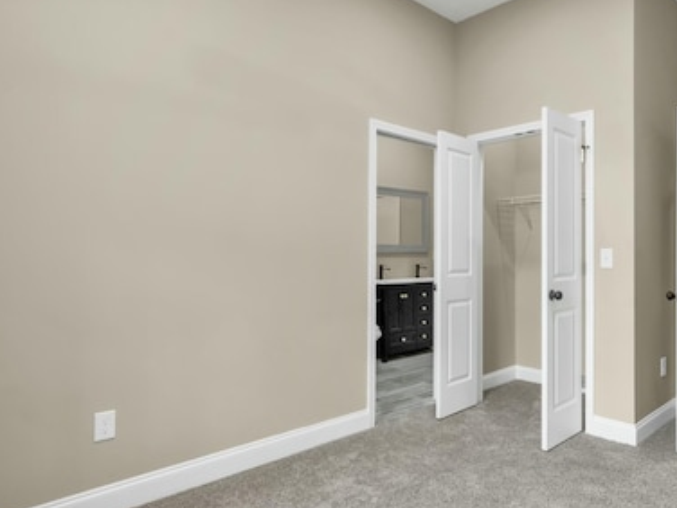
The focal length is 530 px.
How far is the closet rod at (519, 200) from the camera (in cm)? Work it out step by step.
Edge pixels: (497, 203), (541, 199)
Physical size ≈ 40.1 cm
Apparent size = sqrt((541 - 497)^2 + (203 - 199)^2) = 44 px
Distance from the camera = focal length * physical size / apparent size = 530 * 40.1 / 44 = 483.0 cm
